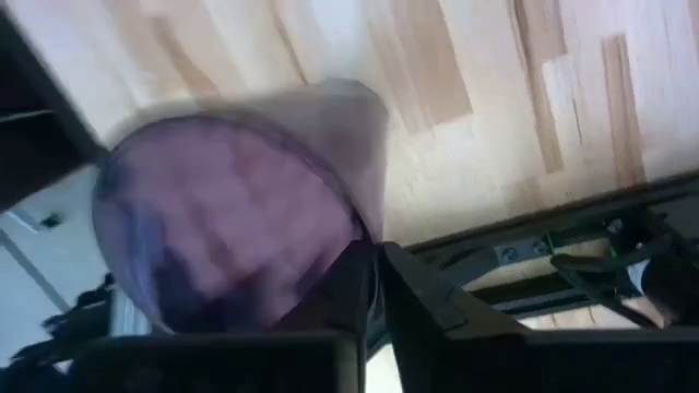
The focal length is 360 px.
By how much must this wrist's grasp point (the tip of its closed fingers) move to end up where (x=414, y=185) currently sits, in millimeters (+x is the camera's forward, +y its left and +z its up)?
(142, -36, 26)

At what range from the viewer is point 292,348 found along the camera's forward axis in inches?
1.36

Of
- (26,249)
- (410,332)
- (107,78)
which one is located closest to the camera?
(410,332)

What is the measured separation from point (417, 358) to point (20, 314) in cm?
206.2

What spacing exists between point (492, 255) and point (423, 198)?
0.196ft

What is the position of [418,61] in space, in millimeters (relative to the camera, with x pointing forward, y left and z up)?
(218, -43, 82)

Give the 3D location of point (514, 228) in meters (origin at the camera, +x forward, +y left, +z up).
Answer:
(0.237, -0.112, -0.022)

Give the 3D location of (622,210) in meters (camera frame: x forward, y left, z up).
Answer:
(0.211, -0.164, -0.009)

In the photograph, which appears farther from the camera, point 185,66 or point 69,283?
point 69,283

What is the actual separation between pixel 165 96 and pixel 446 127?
19.9cm

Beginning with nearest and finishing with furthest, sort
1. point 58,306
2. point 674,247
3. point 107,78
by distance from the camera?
point 674,247 → point 107,78 → point 58,306

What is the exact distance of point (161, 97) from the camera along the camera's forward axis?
0.842 ft

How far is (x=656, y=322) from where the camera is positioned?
0.25 meters

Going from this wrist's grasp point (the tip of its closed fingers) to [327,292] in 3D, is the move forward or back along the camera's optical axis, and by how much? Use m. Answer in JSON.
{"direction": "back", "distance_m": 0.038}

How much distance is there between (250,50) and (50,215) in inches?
55.85

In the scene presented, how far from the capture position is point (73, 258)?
131.4 centimetres

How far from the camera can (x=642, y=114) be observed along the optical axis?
0.21m

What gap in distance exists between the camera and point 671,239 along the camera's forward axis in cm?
18.1

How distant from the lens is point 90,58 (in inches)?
9.96

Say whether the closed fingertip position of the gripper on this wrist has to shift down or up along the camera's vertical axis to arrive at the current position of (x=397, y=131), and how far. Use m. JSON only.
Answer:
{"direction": "up", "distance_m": 0.061}

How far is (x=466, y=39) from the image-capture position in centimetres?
20.8

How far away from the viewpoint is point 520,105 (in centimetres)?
21.8

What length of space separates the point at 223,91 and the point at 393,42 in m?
0.12

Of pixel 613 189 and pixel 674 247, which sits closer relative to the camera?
pixel 674 247

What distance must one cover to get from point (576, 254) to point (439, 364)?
0.22 metres

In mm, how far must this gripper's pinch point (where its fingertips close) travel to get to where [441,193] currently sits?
153

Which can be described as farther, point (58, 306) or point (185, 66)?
point (58, 306)
